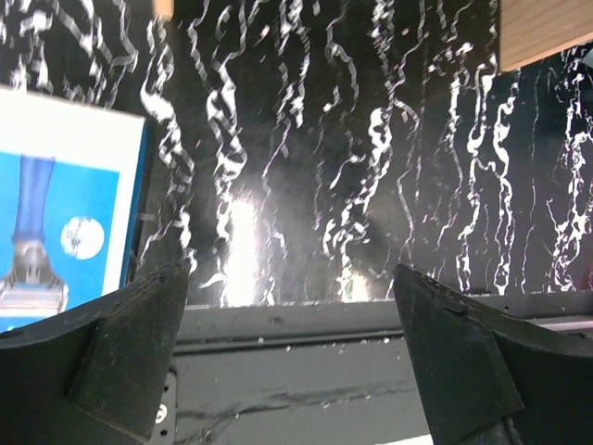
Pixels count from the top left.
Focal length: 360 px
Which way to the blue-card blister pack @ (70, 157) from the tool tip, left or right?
left
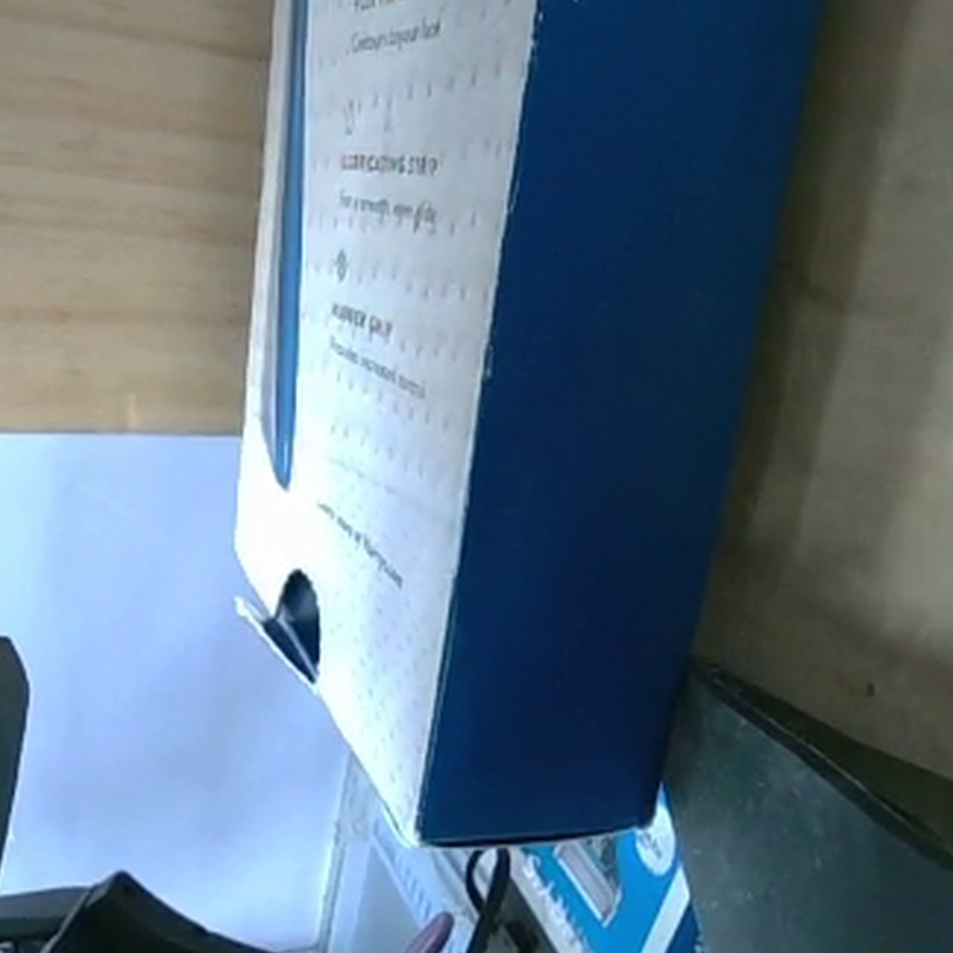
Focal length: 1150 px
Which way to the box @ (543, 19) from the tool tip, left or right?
right
